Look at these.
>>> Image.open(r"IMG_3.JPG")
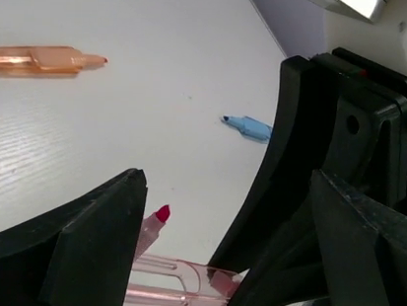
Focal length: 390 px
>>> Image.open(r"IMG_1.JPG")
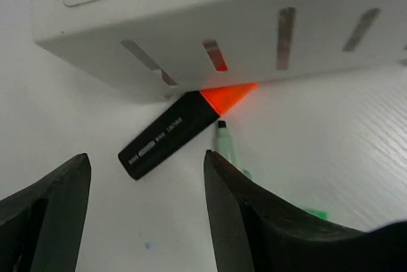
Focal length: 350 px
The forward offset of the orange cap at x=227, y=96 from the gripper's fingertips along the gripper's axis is 7 centimeters.
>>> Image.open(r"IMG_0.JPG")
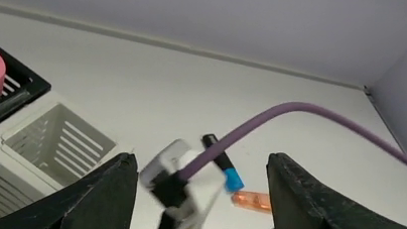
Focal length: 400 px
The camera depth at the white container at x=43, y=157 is 44 centimeters.
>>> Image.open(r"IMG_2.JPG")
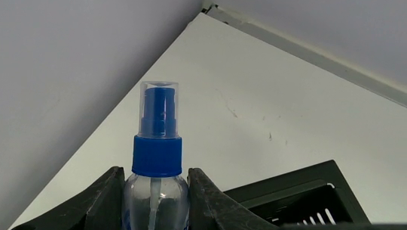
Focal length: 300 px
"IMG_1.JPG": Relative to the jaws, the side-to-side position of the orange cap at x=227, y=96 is 5 centimeters right.
